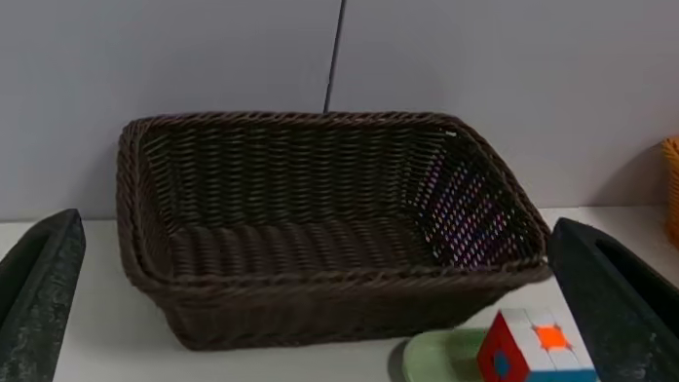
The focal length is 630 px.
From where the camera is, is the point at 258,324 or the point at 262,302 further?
the point at 258,324

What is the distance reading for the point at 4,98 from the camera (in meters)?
0.465

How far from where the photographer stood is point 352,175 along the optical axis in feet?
1.849

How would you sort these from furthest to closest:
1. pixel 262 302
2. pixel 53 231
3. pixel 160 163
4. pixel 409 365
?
1. pixel 160 163
2. pixel 409 365
3. pixel 262 302
4. pixel 53 231

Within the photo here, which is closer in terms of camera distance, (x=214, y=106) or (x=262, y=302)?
(x=262, y=302)

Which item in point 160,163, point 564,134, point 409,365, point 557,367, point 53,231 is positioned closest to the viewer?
point 53,231

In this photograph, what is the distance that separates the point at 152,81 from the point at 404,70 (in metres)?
0.205

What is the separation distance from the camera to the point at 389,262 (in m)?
0.539

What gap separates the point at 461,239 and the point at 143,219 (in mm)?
262

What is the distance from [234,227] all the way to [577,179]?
348 mm

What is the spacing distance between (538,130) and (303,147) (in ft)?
0.737

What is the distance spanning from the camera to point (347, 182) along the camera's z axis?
0.566m

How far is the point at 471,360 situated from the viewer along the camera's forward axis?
0.478 m

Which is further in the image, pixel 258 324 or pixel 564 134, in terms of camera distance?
pixel 564 134

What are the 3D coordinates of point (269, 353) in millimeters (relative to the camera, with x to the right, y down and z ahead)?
(-53, 121, 457)

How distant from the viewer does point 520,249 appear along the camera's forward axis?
46.7 centimetres

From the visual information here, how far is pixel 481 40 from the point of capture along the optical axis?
0.540 metres

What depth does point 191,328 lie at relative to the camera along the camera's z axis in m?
0.415

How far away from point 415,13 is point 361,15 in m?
0.043

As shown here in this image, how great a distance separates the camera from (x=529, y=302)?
0.548 meters

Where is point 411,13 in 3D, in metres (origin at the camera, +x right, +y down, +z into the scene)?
(0.054, -0.136, 0.511)

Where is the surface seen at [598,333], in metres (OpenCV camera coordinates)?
(0.043, 0.024, 0.108)

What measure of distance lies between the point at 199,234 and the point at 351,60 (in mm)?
191
